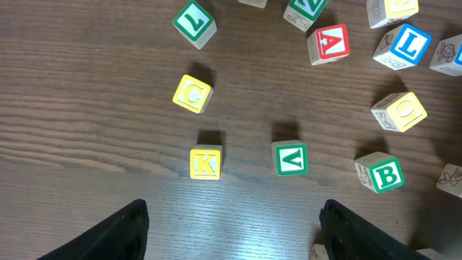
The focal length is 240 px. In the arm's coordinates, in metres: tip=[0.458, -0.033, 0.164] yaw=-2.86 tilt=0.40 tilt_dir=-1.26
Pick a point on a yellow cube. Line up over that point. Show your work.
Yellow cube: pixel (193, 94)
Going straight down, the gripper lands at: (233, 151)
Error right in the image: about -0.041 m
Error up in the image: about 0.061 m
Image right, in the arm's axes = (cos(yaw), sin(yaw)) = (cos(-2.86), sin(-2.86)) = (-0.961, -0.278)
Image up, in the arm's axes = (-sin(yaw), cos(yaw)) = (0.278, -0.961)
Move = error right * image right + error up * image up = -0.041 * (-0.961, -0.278) + 0.061 * (0.278, -0.961) = (0.056, -0.047) m
Goal = tip + move = (0.458, -0.033) + (0.056, -0.047) = (0.514, -0.080) m
Length of the move = sqrt(0.056^2 + (-0.047)^2) = 0.073 m
Lined up before moving (within 0.02 m)? 0.073 >= 0.02, so no
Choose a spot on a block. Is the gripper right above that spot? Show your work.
Block: pixel (405, 42)
Going straight down, the gripper lands at: (233, 151)
Error right in the image: about 0.161 m
Error up in the image: about 0.112 m
Image right, in the arm's axes = (cos(yaw), sin(yaw)) = (cos(-2.86), sin(-2.86)) = (-0.961, -0.278)
Image up, in the arm's axes = (-sin(yaw), cos(yaw)) = (0.278, -0.961)
Move = error right * image right + error up * image up = 0.161 * (-0.961, -0.278) + 0.112 * (0.278, -0.961) = (-0.124, -0.152) m
Goal = tip + move = (0.458, -0.033) + (-0.124, -0.152) = (0.334, -0.185) m
Length of the move = sqrt((-0.124)^2 + (-0.152)^2) = 0.196 m
Lined up (within 0.02 m)? 0.196 >= 0.02, so no
